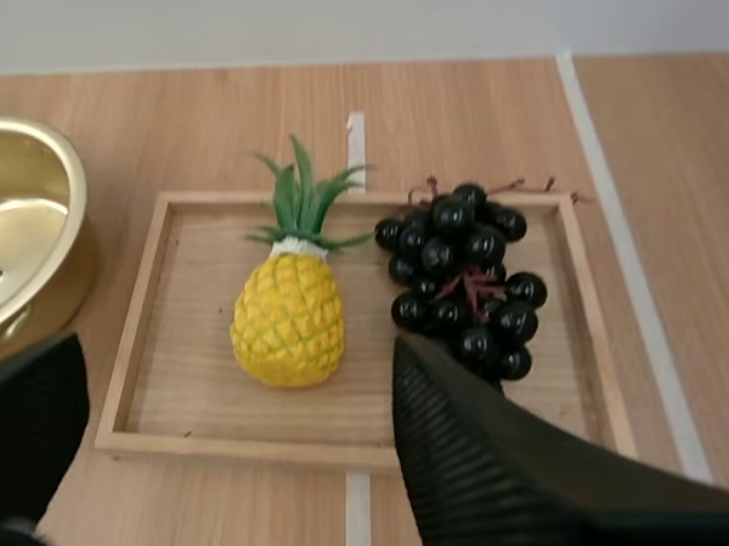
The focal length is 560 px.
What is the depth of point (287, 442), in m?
0.288
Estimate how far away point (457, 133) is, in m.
0.406
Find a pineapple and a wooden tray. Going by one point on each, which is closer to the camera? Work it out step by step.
Pineapple: pixel (290, 324), depth ≈ 26.3 cm
Wooden tray: pixel (181, 399), depth ≈ 30.5 cm
Depths: 26.3 < 30.5
Closer: pineapple
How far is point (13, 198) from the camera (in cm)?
39.3
